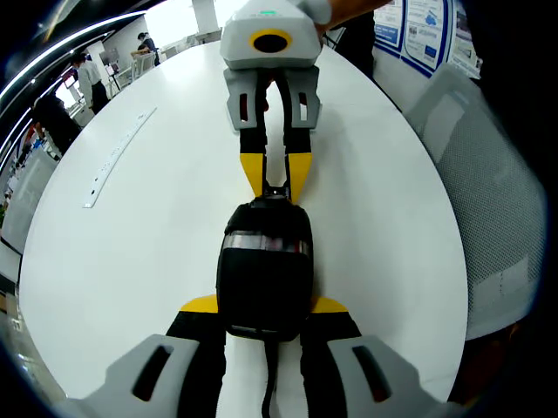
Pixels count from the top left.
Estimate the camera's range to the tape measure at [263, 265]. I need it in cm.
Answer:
8.1 cm
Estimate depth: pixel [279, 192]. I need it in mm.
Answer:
174 mm
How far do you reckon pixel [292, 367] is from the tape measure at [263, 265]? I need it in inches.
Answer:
4.2 in
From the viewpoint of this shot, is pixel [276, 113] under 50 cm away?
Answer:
yep
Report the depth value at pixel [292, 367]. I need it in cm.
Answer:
11.3 cm
